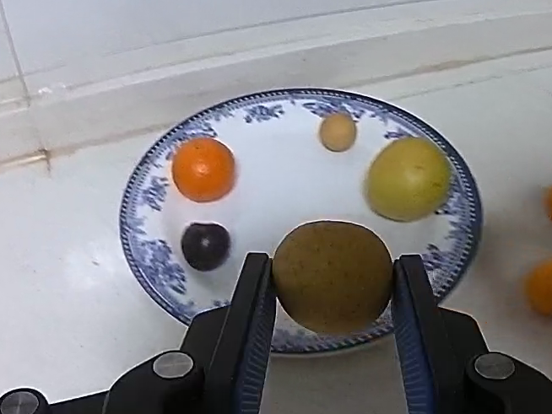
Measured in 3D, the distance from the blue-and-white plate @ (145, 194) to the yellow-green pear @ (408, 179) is 16 centimetres.
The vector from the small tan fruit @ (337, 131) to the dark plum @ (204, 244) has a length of 13 centimetres.
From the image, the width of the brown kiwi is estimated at 3 centimetres.
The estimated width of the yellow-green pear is 5 centimetres.
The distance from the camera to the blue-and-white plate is 31 centimetres.
